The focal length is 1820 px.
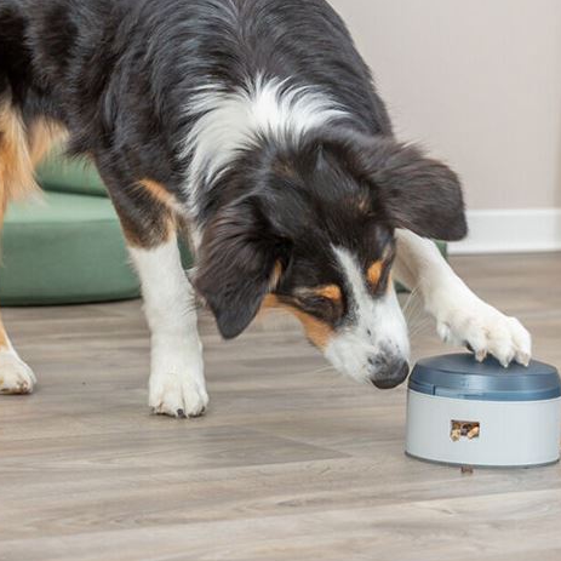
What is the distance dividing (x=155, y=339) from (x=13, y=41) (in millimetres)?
520

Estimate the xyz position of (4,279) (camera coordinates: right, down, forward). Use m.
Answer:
(-0.56, 0.00, 3.65)

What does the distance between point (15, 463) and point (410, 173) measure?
62 cm

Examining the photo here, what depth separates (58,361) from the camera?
3088 millimetres

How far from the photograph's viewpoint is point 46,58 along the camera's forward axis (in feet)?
8.97

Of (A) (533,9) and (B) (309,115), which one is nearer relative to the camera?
(B) (309,115)

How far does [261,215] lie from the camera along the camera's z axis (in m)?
2.26

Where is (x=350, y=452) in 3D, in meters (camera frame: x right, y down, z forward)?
(0.09, 0.22, 2.38)

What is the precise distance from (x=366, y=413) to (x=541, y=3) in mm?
2611

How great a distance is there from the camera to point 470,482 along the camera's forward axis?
2.21 meters

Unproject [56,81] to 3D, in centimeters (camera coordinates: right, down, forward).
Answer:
(-34, -30, 274)

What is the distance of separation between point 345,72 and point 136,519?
816mm

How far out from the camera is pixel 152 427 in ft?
8.31

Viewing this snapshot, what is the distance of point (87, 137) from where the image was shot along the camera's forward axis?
8.94 feet

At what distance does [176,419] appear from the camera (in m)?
2.59

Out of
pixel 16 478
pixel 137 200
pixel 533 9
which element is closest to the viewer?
pixel 16 478

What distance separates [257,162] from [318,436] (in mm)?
401

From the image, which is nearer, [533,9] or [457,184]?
[457,184]

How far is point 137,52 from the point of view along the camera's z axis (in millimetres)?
2566

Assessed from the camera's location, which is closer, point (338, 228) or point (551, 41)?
point (338, 228)

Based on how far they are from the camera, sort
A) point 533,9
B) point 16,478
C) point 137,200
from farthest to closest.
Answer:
point 533,9
point 137,200
point 16,478

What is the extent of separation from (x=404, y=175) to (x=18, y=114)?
2.61 ft

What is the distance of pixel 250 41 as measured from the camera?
8.23 feet
